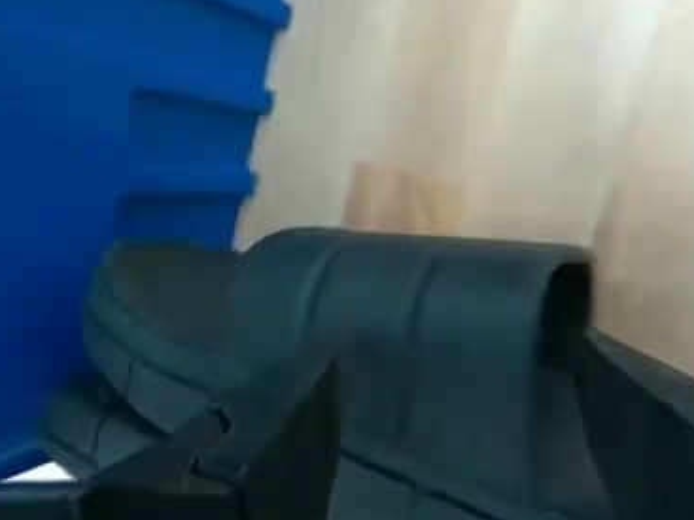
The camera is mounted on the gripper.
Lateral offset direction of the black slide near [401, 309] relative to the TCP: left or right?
left
